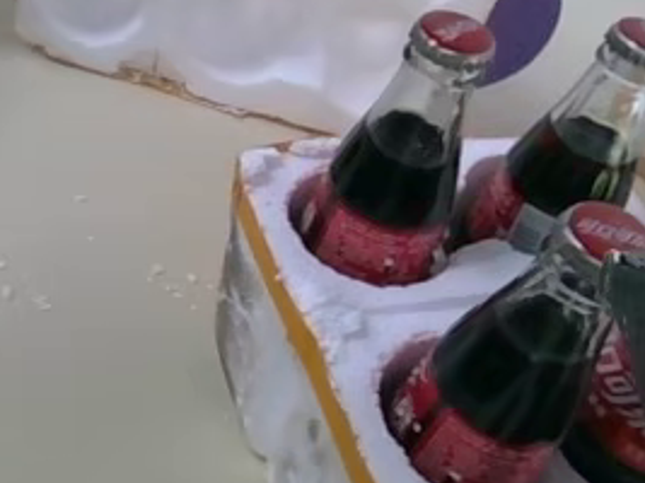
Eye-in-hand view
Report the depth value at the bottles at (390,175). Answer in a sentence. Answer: The camera is separated from the bottles at (390,175) by 34.4cm.
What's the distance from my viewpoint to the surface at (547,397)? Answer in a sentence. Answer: The depth at the surface at (547,397) is 28.8cm.
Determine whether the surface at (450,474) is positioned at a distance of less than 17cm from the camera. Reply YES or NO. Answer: NO
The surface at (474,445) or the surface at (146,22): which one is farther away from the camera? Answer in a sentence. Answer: Between the surface at (474,445) and the surface at (146,22), the object deeper in the scene is the surface at (146,22).
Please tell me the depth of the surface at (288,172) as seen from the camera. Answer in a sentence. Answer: From where the picture was taken, the surface at (288,172) is about 38.2cm away.
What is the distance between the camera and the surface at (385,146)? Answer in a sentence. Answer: Looking through the camera, the surface at (385,146) is about 34.3cm away.
